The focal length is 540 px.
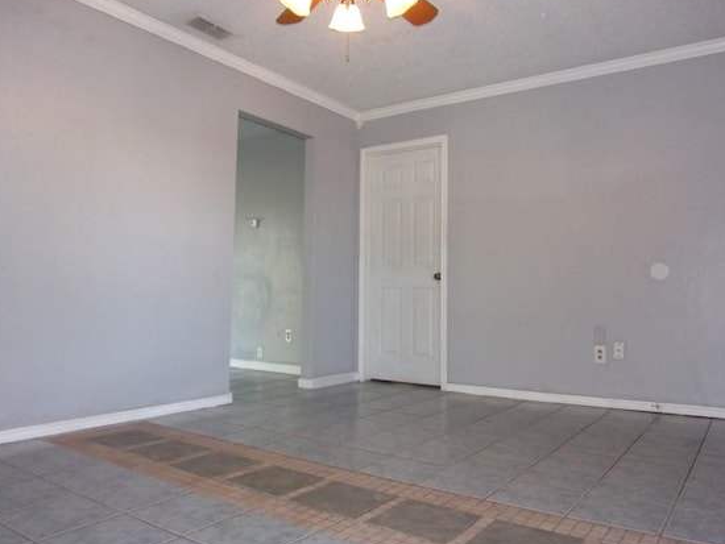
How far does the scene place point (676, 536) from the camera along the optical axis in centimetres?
183

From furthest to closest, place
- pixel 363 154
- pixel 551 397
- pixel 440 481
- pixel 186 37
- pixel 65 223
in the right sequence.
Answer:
1. pixel 363 154
2. pixel 551 397
3. pixel 186 37
4. pixel 65 223
5. pixel 440 481

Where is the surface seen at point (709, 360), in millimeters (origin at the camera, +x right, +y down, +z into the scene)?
(2333, 591, 3689)

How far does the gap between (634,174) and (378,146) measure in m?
2.25

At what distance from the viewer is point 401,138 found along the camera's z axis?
5044mm

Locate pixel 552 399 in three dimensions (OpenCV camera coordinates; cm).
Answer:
(147, 98, 422)

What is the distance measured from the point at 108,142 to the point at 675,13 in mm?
3557

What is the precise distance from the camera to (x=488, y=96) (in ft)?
15.1

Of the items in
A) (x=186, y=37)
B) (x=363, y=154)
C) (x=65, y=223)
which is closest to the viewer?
(x=65, y=223)

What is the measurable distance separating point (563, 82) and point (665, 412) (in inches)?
101

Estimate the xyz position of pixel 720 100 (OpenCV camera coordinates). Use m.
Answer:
(2.46, -1.18, 3.72)

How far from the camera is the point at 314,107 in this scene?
4771 mm

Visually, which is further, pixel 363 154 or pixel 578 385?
pixel 363 154

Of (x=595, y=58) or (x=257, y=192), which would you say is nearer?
(x=595, y=58)

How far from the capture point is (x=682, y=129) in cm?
383

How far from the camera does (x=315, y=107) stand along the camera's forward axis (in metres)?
4.78

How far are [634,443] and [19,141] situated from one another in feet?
12.2

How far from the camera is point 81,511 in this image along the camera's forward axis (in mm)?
1929

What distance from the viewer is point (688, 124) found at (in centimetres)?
381

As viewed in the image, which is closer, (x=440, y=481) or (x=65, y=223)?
(x=440, y=481)

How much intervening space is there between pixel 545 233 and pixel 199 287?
2.70 metres

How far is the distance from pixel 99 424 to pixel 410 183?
10.7 ft

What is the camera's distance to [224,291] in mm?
3916
